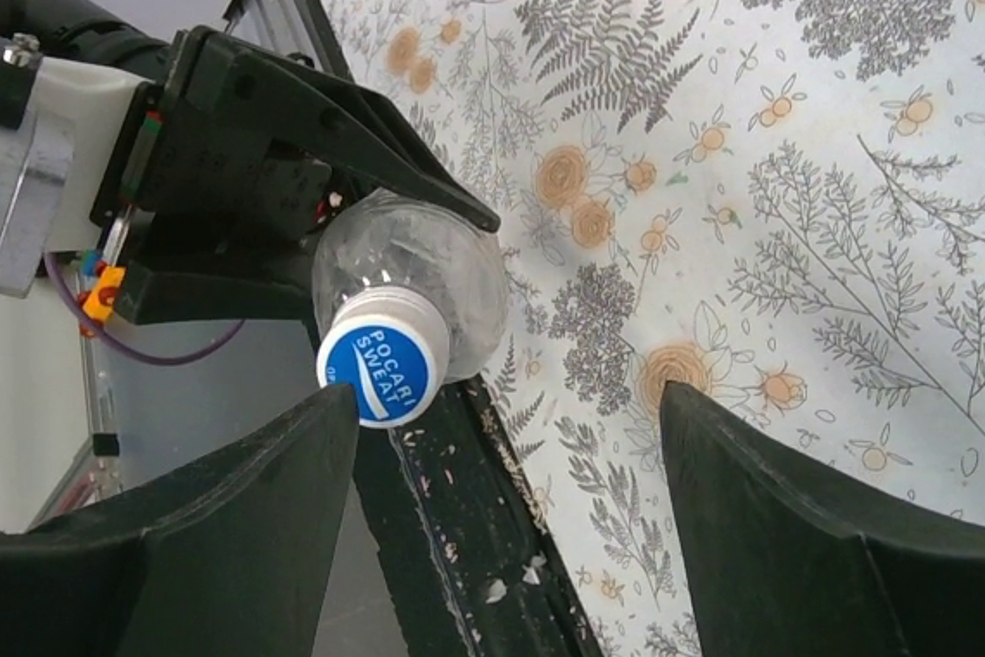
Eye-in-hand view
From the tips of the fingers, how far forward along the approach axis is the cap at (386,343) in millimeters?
Approx. 14 millimetres.
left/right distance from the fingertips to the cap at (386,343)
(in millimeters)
29 millimetres left or so.
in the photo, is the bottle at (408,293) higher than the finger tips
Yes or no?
Yes.
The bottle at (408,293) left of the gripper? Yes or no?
Yes.
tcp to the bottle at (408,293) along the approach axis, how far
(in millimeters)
Looks like 34 millimetres.
